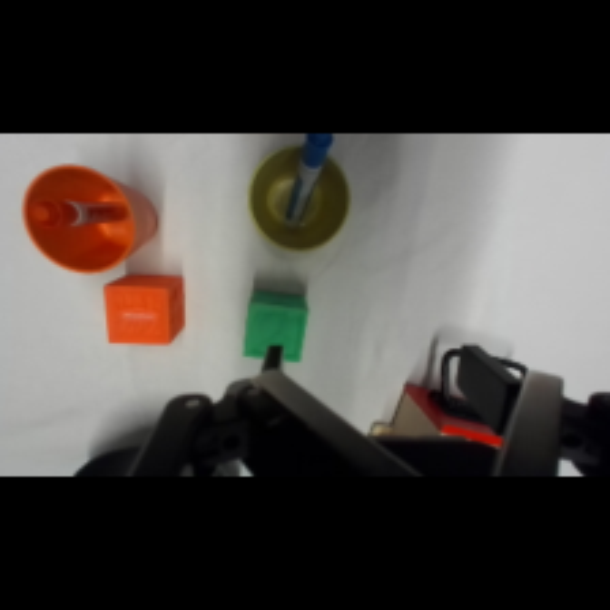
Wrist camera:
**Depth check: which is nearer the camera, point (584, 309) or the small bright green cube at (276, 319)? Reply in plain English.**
It's the small bright green cube at (276, 319).

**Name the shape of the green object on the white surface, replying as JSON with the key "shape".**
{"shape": "cube"}

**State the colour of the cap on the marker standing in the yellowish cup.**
Blue

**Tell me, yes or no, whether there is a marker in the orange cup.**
Yes, there is.

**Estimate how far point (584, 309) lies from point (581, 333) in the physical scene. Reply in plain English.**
Approximately 0.032 metres.

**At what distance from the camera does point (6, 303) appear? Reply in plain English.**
Depth: 0.340 metres.

